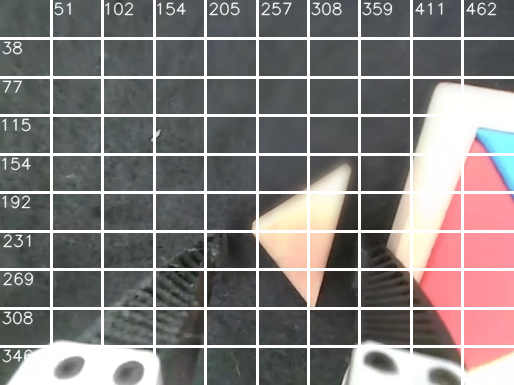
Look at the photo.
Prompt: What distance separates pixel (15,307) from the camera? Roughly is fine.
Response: 14 centimetres

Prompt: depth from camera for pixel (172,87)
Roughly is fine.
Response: 11 centimetres

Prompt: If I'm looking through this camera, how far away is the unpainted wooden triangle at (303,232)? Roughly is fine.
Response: 12 centimetres

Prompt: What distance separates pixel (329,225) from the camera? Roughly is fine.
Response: 12 centimetres

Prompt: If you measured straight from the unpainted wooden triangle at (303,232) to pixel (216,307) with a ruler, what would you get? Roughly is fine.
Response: 4 centimetres

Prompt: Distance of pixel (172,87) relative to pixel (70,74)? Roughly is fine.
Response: 3 centimetres

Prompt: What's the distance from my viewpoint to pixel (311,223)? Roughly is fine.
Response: 12 centimetres

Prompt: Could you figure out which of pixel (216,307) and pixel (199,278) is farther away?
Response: pixel (216,307)

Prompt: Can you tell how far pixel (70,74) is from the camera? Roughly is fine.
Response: 11 centimetres

